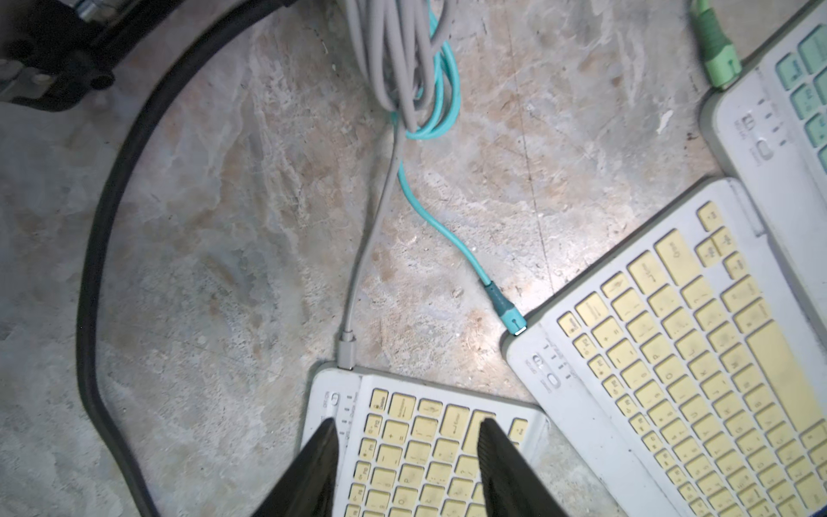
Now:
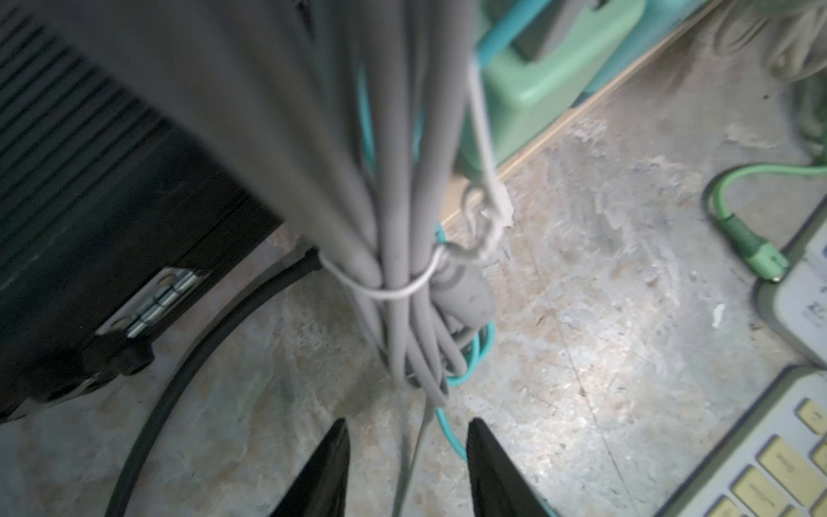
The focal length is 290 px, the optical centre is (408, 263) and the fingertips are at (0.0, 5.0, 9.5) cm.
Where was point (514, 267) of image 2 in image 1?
[490, 43]
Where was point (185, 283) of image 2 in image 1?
out of view
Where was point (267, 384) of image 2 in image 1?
[236, 138]
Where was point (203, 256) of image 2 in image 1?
out of view
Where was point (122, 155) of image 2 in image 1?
out of view
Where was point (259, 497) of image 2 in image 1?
[233, 243]
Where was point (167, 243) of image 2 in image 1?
out of view
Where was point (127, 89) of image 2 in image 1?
out of view
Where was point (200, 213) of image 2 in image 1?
out of view
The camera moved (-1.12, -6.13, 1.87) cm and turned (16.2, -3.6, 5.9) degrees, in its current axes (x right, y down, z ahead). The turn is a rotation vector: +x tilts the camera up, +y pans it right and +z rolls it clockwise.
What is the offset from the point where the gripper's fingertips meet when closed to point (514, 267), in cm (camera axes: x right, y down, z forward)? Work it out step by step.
In image 1: (490, 43)
Lens distortion: small, but non-square pixels can throw off triangulation
Estimated depth: about 13.9 cm
Right of the camera = (x - centre x) * depth / focal length = (514 - 408) * 13.9 / 290 = 5.1 cm
Down from the camera = (y - centre y) * depth / focal length = (267 - 263) * 13.9 / 290 = 0.2 cm
From the fingertips = (right, down, depth) - fingertips = (5.1, 0.2, 13.9) - (0.0, 5.0, 9.5) = (5.1, -4.8, 4.4) cm
If I closed now, would that point be between the fingertips? no
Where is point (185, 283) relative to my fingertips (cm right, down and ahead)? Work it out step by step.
In image 1: out of view, so can't triangulate
Estimated depth: about 10.8 cm
Right of the camera = (x - centre x) * depth / focal length = (185 - 408) * 10.8 / 290 = -8.3 cm
Down from the camera = (y - centre y) * depth / focal length = (283 - 263) * 10.8 / 290 = 0.7 cm
From the fingertips = (right, down, depth) - fingertips = (-8.3, 0.7, 10.8) - (0.0, 5.0, 9.5) = (-8.3, -4.3, 1.3) cm
If I closed now, would that point be between the fingertips? no
